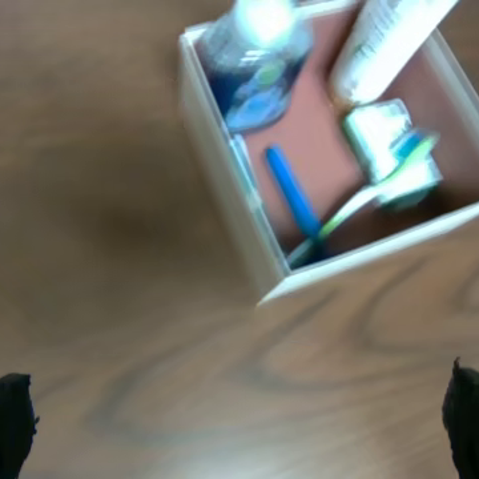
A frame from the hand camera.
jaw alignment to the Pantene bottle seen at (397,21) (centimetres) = 11.5 to the right, then 7.7 up
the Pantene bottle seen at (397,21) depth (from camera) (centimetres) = 29.7
